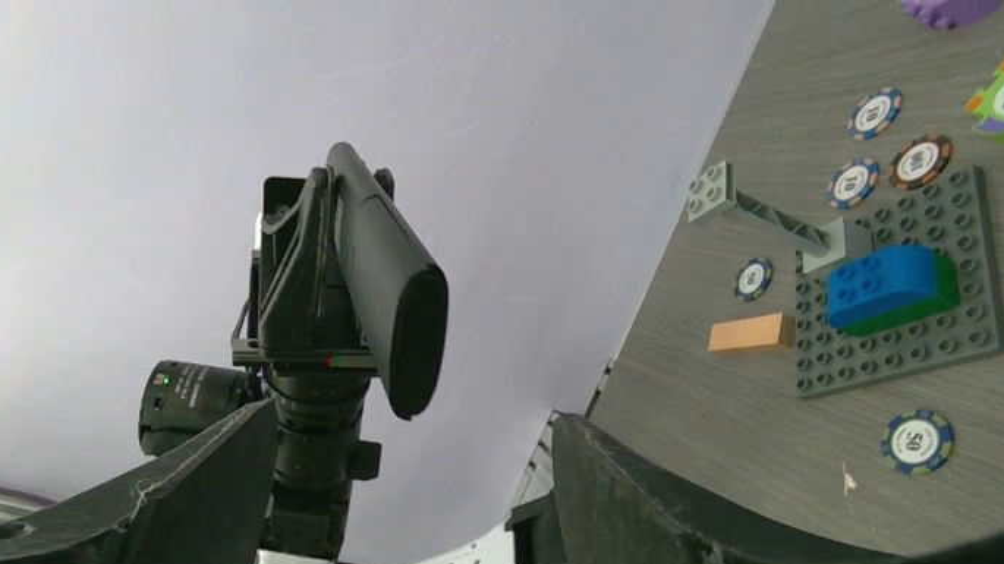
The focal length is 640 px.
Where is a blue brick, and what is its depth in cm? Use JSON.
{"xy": [884, 282], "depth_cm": 37.8}
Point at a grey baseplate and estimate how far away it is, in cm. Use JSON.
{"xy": [935, 216], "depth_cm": 39.9}
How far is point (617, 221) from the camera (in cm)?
74.7
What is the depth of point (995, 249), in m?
0.371
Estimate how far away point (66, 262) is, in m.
0.651
